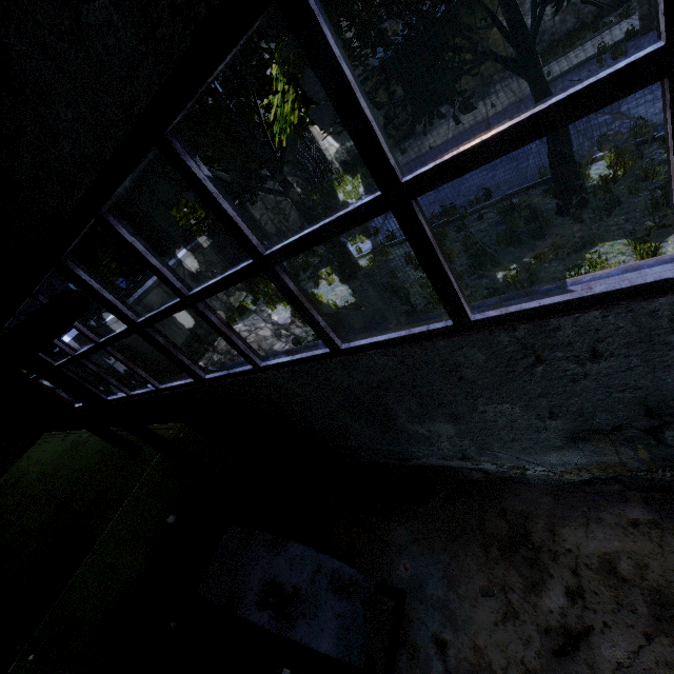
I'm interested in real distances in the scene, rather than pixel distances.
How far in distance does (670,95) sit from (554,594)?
4067 millimetres

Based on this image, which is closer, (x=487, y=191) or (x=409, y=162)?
(x=487, y=191)

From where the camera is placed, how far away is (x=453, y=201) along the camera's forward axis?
36.8ft

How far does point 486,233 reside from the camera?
872 cm

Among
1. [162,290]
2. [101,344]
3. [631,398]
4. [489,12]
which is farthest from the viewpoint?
[162,290]

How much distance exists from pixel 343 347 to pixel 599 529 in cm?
321

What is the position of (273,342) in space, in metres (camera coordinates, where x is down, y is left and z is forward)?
(0.19, 2.09, 11.07)

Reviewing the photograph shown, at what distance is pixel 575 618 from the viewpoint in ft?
10.2

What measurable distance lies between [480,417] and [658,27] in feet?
9.61

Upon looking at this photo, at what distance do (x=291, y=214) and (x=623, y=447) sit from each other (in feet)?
69.3

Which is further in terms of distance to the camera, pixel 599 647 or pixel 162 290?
pixel 162 290

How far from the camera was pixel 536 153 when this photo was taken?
10.2 metres

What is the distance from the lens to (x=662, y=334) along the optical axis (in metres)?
2.16

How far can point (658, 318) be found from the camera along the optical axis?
2096 mm

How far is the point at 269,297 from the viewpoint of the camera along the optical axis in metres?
14.3

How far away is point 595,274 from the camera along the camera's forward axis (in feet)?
13.8

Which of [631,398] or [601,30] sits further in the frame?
[601,30]

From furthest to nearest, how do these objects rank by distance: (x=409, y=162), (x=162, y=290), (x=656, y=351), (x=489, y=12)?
(x=409, y=162) > (x=162, y=290) > (x=489, y=12) > (x=656, y=351)

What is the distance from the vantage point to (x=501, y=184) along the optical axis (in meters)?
10.1

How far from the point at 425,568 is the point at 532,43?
26.6 feet

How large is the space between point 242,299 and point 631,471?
1622 cm

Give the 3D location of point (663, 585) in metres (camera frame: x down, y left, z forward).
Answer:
(2.17, -2.86, 2.95)

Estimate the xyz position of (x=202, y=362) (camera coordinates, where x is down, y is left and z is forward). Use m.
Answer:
(1.09, 5.65, 14.19)
